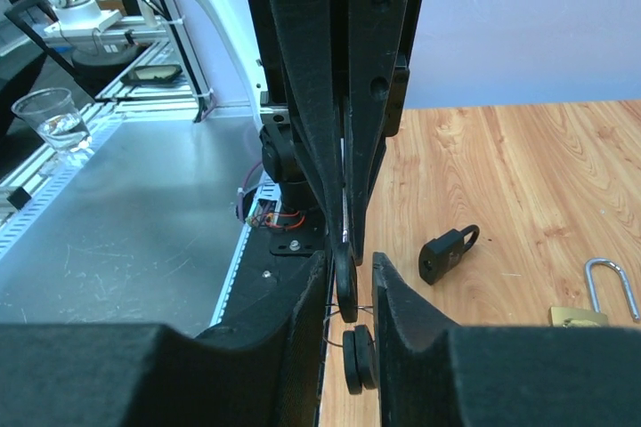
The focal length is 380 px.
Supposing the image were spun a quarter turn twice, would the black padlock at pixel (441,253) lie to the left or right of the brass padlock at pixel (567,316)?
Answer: right
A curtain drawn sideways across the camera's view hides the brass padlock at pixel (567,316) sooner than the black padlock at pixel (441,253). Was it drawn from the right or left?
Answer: right
